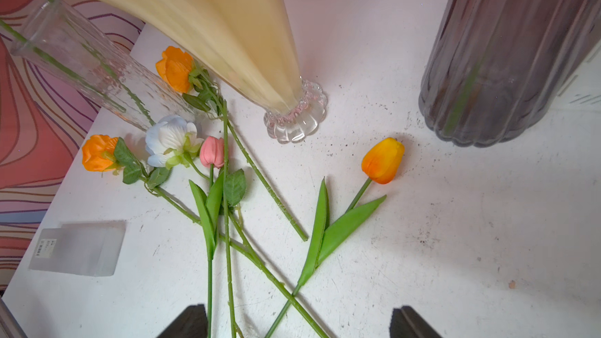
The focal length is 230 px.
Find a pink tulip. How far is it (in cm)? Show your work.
Pixel: (212, 152)
Opposite edges: (211, 136), (211, 164)
Span in the image = 164 − 136 = 28 px
Physical span ≈ 3.9 cm
Depth = focal length × physical span / span in the image = 230 × 3.9 / 28 = 32.0 cm
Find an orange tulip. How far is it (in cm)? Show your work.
Pixel: (383, 160)
Opposite edges: (368, 152), (398, 167)
Span in the image = √((398 − 368)² + (167 − 152)²) = 34 px
Physical span ≈ 3.3 cm
Depth = focal length × physical span / span in the image = 230 × 3.3 / 34 = 22.3 cm
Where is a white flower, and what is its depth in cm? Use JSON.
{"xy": [171, 139], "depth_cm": 33.5}
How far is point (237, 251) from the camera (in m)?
0.30
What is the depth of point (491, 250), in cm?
20.1
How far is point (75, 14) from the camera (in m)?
0.26
